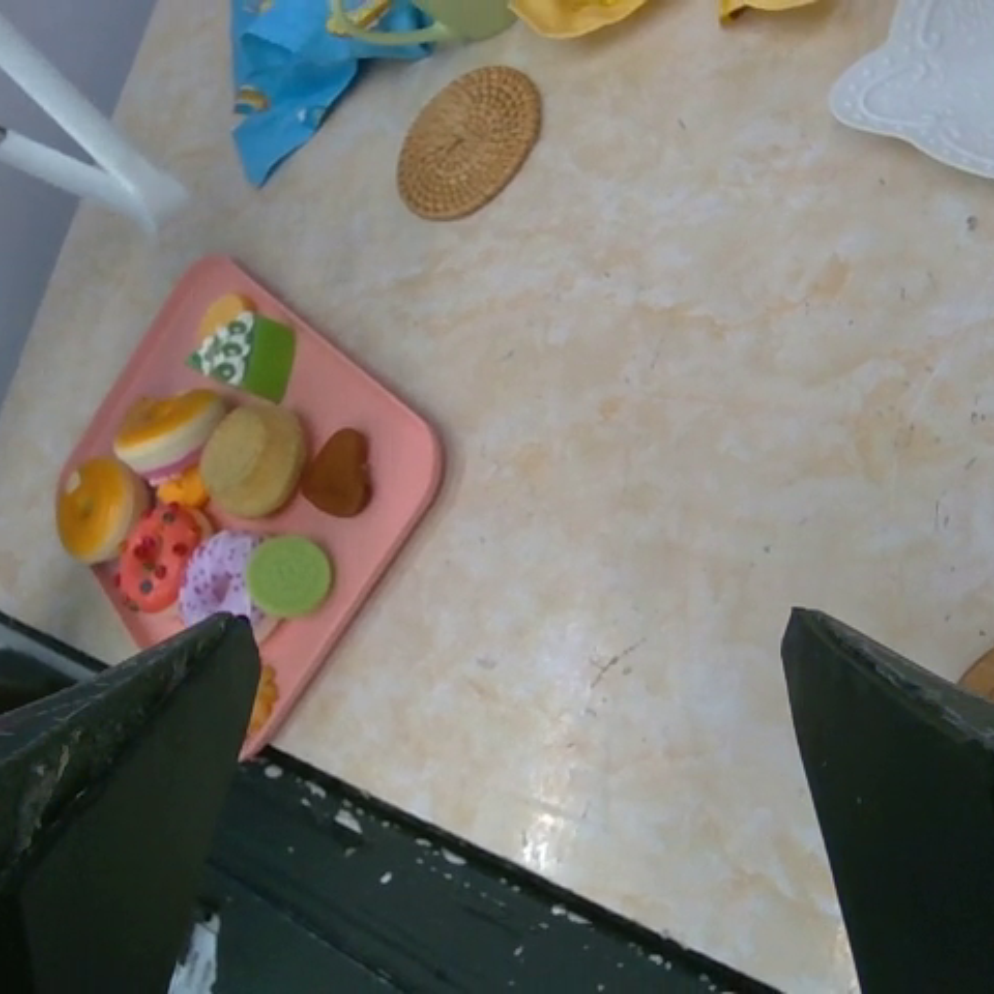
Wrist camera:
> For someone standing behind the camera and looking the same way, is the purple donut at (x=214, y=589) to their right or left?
left
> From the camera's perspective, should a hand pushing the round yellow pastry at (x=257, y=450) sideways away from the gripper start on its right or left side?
right
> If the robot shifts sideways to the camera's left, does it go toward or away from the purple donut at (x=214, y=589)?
toward
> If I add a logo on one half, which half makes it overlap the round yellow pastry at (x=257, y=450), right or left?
left
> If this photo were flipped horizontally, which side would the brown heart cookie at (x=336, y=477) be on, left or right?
right
